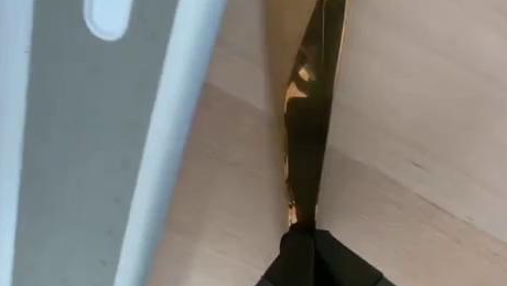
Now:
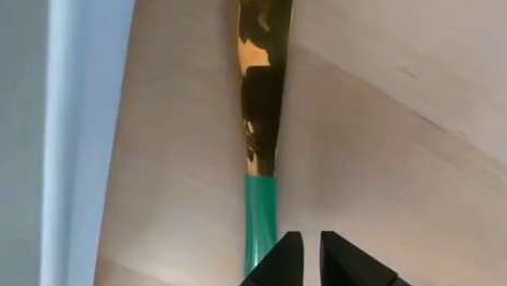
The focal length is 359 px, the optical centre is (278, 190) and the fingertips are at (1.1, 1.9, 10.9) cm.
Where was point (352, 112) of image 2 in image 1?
[370, 198]
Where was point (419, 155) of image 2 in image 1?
[430, 235]
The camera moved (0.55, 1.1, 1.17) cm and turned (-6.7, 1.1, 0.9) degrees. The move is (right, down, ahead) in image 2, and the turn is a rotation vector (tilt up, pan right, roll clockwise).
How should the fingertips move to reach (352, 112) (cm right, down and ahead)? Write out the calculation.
In image 1: (370, 198)
Lens distortion: small
With the camera's turn undone = (370, 198) rotated by (6.7, -1.1, -0.9) degrees = (363, 155)
Shift in y = 155 - 112 = 43 px
Pixels from centre = 155 - 190 = -35 px
Depth = (focal length × move down - pixels from centre × move ahead) / shift = (359 × 1.1 - (-35) × 1.17) / 43 = (394.9 - (-40.95)) / 43 = 435.85 / 43 = 10.1 cm
Right of the camera = (x - centre x) × depth / focal length = (352 - 278) × 10.1 / 359 = 2.1 cm
Down from the camera = (y - centre y) × depth / focal length = (112 - 190) × 10.1 / 359 = -2.2 cm
Offset = (right, down, depth) - fingertips = (2.1, -2.2, 10.1) - (1.1, 1.9, 10.9) = (1.0, -4.1, -0.8) cm
Would the fingertips close on that exact spot? no
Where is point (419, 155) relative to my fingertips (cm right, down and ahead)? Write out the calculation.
In image 1: (430, 235)
Lens distortion: small
With the camera's turn undone = (430, 235) rotated by (6.7, -1.1, -0.9) degrees = (421, 190)
Shift in y = 190 - 155 = 35 px
Pixels from centre = 190 - 190 = 0 px
Depth = (focal length × move down - pixels from centre × move ahead) / shift = (359 × 1.1 - 0 × 1.17) / 35 = (394.9 - 0) / 35 = 394.9 / 35 = 11.3 cm
Right of the camera = (x - centre x) × depth / focal length = (419 - 278) × 11.3 / 359 = 4.4 cm
Down from the camera = (y - centre y) × depth / focal length = (155 - 190) × 11.3 / 359 = -1.1 cm
Offset = (right, down, depth) - fingertips = (4.4, -1.1, 11.3) - (1.1, 1.9, 10.9) = (3.3, -3.0, 0.4) cm
Would the fingertips close on that exact spot? no
